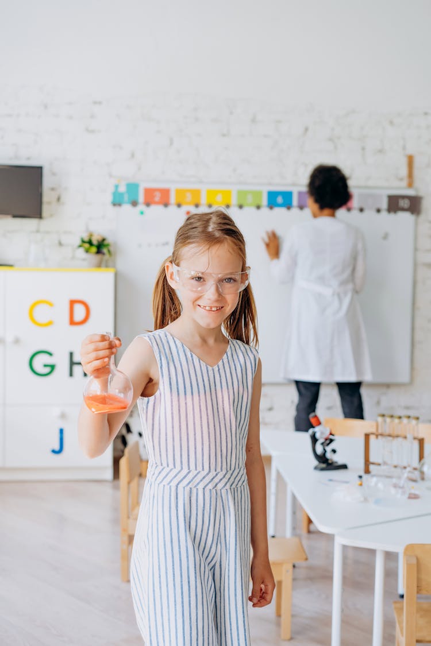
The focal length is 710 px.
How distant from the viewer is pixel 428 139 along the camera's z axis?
497cm

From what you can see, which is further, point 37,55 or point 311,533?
point 37,55

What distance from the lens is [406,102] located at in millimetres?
4969

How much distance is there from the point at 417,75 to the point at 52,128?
2531mm

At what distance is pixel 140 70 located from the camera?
15.7 ft

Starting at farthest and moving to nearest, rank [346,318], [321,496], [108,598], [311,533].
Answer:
[346,318], [311,533], [108,598], [321,496]

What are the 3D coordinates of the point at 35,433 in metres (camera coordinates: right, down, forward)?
(-1.10, 0.67, 4.36)

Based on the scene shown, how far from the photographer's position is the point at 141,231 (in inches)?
189

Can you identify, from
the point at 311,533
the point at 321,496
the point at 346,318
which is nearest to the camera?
the point at 321,496

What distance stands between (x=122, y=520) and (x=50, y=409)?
1.60 m

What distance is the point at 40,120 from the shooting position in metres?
4.73

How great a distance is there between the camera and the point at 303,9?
15.9 feet

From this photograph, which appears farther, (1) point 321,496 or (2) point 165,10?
(2) point 165,10

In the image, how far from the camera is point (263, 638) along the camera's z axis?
8.16 feet

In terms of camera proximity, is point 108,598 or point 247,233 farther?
point 247,233

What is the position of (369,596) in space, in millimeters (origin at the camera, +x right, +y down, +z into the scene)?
(608, 1082, 2826)

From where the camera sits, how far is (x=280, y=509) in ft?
13.1

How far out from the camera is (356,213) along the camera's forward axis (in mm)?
4906

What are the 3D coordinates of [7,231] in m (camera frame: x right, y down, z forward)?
(-1.38, -0.61, 4.74)

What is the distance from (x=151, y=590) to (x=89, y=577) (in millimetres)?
1813

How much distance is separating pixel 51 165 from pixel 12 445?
1.85m

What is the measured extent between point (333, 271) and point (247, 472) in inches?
113

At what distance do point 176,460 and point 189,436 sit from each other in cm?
5
